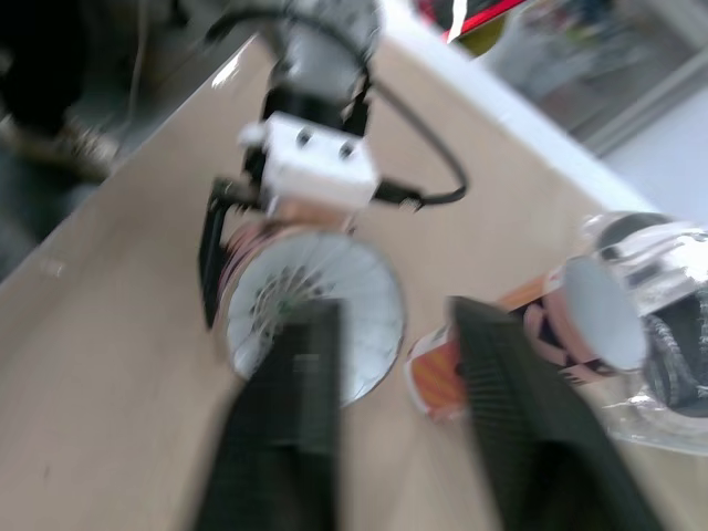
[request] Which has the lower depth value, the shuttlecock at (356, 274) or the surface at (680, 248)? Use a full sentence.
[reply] Between the shuttlecock at (356, 274) and the surface at (680, 248), the one that comes first in depth is the shuttlecock at (356, 274).
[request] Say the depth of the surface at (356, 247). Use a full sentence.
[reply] In camera coordinates, the surface at (356, 247) has a depth of 15.7 cm.
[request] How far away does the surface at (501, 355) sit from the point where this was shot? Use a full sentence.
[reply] The photo places the surface at (501, 355) at a depth of 7.3 cm.
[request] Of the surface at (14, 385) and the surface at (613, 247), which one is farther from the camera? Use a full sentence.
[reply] Of the two, the surface at (613, 247) and the surface at (14, 385), the farther is the surface at (613, 247).
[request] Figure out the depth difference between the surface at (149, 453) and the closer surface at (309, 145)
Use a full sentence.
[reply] The surface at (149, 453) sits deeper in the scene than the surface at (309, 145), by 3.8 cm.
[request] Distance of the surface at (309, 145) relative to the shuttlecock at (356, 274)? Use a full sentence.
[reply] Measured in 3D, the distance from the shuttlecock at (356, 274) to the surface at (309, 145) is 6.3 cm.
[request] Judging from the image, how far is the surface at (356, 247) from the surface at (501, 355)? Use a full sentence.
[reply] The segment joining the surface at (356, 247) and the surface at (501, 355) has a length of 9.0 cm.
